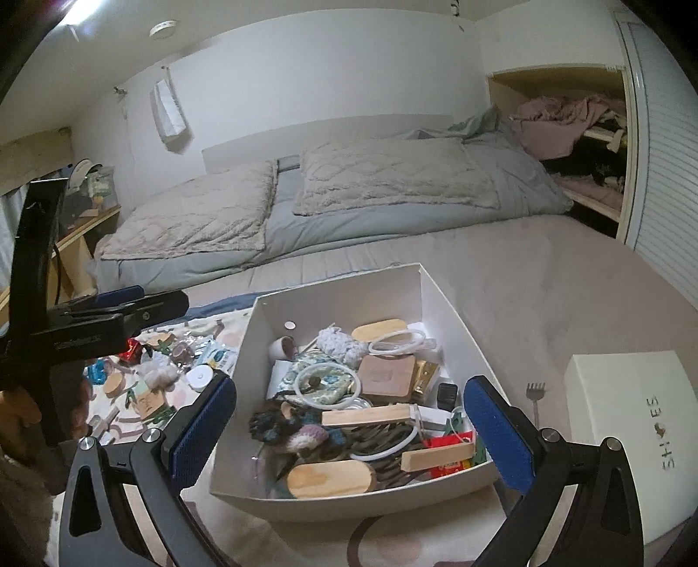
Seen from the camera, which is farther off, the spot at (330, 284) or the spot at (362, 177)? The spot at (362, 177).
Seen from the camera, which is farther off, the spot at (333, 178) or the spot at (426, 413)? The spot at (333, 178).
Would the spot at (273, 338) be more than 200 millimetres from the camera in this shot? Yes or no? Yes.
How far back from the lens is the spot at (565, 378)? Roughly is fine. Write numbers in words. Three hundred two millimetres.
From this vantage point, how far off is the spot at (390, 337)? Roughly is fine. Write numbers in words. Four hundred twelve millimetres.
